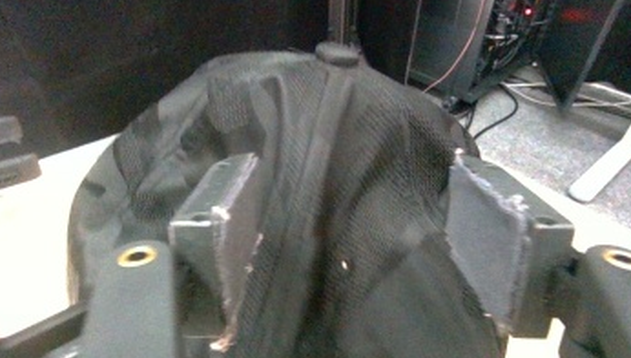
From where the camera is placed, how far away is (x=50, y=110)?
1.178 m

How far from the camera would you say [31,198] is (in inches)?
17.79

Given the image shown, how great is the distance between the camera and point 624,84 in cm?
173.3

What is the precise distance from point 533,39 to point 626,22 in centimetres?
33.9

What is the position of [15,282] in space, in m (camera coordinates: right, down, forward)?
(-0.284, 0.098, 0.372)

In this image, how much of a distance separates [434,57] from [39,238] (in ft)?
5.100

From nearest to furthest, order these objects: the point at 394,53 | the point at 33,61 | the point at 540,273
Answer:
the point at 540,273, the point at 33,61, the point at 394,53

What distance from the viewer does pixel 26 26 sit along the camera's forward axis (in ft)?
3.378

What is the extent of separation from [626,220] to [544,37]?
96.3 centimetres

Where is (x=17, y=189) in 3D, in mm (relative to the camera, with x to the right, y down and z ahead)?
(-354, 12, 464)

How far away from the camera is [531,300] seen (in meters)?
0.076

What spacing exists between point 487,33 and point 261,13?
0.857 meters

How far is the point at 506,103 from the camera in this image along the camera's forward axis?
1.792m

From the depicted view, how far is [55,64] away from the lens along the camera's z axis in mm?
1123

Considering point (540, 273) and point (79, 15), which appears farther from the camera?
point (79, 15)

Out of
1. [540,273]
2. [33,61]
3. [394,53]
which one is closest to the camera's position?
[540,273]

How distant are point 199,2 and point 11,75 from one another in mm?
591

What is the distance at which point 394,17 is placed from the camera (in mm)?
1423

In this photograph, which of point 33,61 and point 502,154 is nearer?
point 33,61

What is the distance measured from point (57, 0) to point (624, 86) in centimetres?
217.9

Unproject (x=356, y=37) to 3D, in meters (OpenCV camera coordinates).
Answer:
(0.168, -0.578, 1.603)

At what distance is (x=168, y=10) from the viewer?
4.101 feet

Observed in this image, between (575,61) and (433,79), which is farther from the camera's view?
(433,79)
